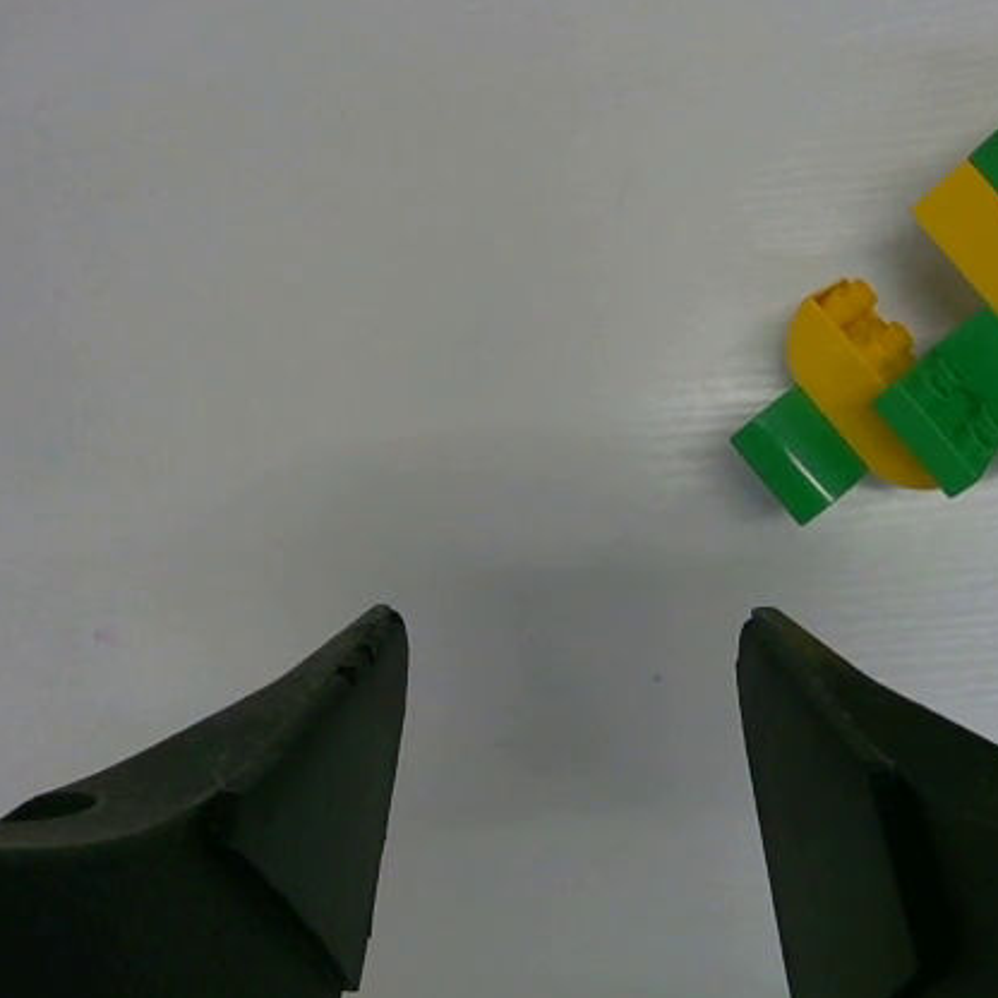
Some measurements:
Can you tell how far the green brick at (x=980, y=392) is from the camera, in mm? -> 249 millimeters
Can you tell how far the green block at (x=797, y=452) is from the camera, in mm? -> 258 millimeters
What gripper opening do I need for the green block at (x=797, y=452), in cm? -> 3.0 centimeters
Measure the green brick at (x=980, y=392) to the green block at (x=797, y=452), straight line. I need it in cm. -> 5.0 centimeters
